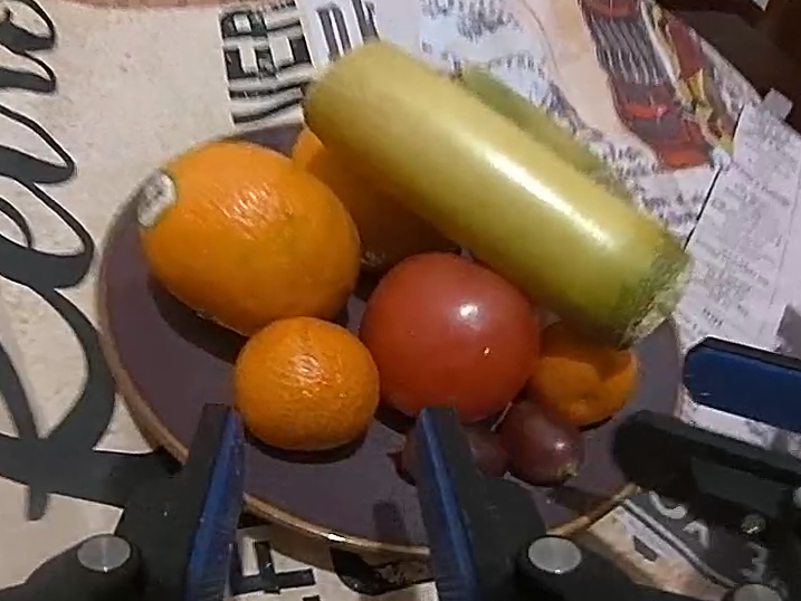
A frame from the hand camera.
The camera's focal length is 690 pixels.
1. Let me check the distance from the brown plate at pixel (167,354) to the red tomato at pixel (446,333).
78 mm
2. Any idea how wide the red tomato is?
48 mm
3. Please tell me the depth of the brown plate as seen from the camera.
188 mm
